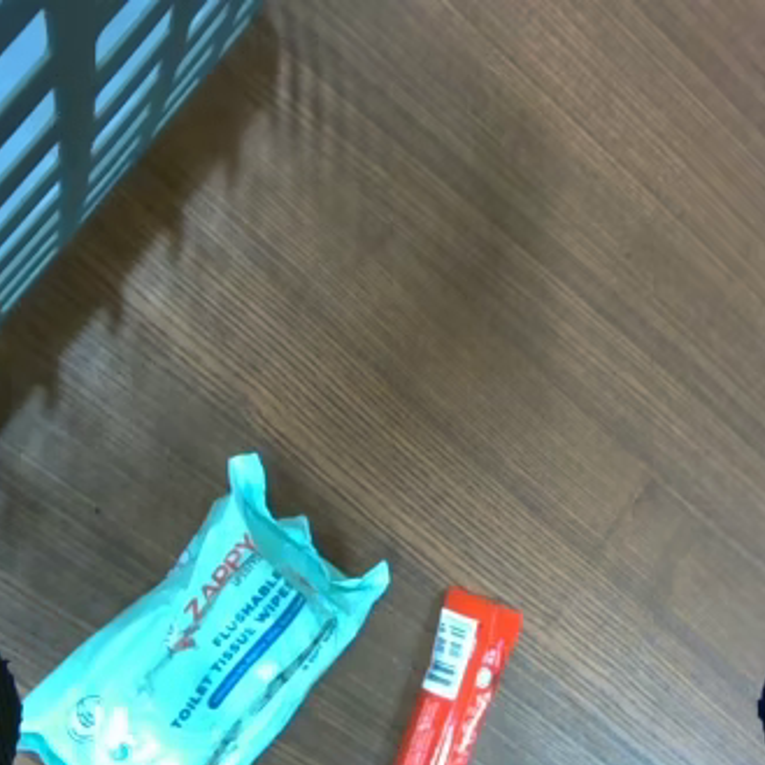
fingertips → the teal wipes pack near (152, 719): 18.0 centimeters
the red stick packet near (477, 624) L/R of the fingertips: right
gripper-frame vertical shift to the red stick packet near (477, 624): down: 14.0 centimeters
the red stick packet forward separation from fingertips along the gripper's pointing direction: 17.1 centimeters
